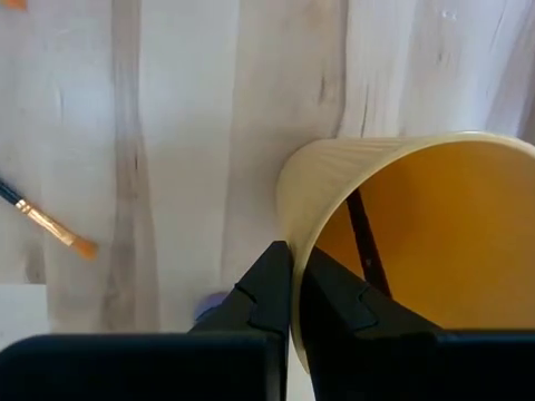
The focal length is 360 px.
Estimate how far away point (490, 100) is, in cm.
19.5
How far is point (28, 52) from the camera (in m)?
0.158
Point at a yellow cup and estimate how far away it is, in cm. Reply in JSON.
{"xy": [475, 212], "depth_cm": 12.4}
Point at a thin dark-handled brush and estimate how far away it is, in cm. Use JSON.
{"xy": [84, 246], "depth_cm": 18.1}
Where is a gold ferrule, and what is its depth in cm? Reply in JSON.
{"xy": [51, 226], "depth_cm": 17.6}
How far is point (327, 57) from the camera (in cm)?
17.7
